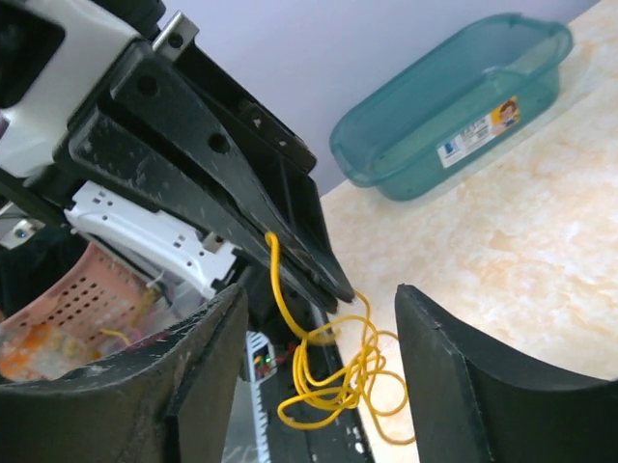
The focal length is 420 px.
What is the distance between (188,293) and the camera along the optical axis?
82.7cm

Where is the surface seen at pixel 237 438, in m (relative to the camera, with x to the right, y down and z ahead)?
(-0.092, 0.265, 0.536)

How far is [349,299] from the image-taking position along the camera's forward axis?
168 mm

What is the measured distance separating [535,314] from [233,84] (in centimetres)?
37.5

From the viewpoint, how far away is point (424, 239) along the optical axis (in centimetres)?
56.9

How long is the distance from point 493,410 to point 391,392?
16.76 inches

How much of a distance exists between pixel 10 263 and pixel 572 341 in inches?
39.32

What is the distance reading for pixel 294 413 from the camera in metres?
0.504

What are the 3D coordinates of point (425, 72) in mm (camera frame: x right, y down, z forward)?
(208, -283, 732)

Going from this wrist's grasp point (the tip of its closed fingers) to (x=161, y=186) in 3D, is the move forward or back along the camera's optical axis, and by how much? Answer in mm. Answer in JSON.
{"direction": "forward", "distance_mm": 24}

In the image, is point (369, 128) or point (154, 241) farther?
point (369, 128)

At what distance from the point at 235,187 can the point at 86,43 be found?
7.6 centimetres

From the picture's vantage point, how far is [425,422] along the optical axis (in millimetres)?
104

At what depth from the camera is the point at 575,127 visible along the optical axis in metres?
0.535

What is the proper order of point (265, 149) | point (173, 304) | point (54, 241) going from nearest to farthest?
1. point (265, 149)
2. point (173, 304)
3. point (54, 241)

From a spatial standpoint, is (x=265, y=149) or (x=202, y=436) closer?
(x=202, y=436)

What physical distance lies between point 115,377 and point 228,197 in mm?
111

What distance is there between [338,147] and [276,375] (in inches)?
14.78

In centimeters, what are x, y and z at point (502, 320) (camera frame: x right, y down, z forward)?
(20.5, 9.4, 42.8)

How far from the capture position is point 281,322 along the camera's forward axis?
54.6 cm

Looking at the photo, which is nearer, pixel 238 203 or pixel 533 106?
pixel 238 203

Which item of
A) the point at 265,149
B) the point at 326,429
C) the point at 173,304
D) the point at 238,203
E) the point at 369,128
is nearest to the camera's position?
the point at 238,203

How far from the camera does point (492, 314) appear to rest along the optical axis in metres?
0.439

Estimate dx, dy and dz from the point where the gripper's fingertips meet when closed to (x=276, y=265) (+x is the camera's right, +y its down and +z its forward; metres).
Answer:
(-0.018, -0.008, 0.019)

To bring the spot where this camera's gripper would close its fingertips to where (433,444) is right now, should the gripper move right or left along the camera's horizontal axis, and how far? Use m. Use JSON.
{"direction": "right", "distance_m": 0.024}

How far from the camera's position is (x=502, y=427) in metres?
0.057

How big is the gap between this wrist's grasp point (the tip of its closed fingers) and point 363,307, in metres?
0.417
